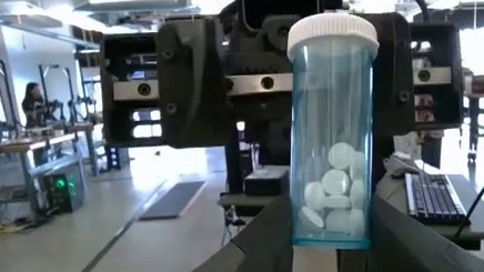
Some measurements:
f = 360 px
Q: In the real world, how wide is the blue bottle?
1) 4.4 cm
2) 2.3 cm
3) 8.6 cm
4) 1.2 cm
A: 2)
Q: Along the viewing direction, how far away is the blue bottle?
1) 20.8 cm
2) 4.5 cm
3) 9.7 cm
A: 3)
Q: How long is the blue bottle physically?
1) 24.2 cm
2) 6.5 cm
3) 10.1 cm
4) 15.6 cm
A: 2)
